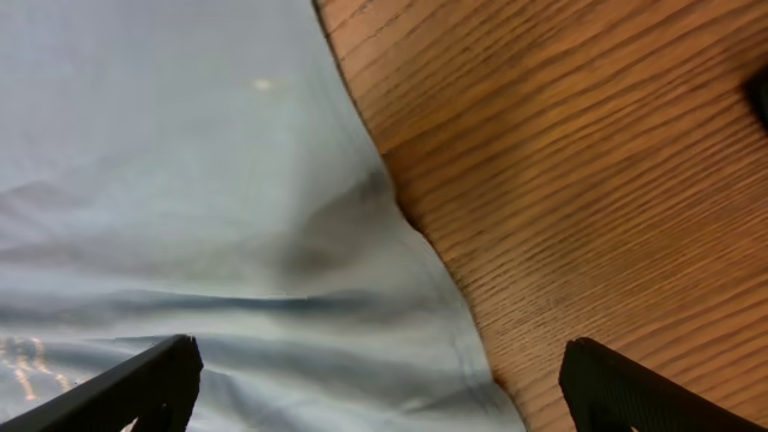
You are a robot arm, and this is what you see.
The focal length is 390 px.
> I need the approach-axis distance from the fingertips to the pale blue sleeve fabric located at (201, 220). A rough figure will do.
11 centimeters
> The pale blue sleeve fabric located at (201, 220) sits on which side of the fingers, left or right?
left
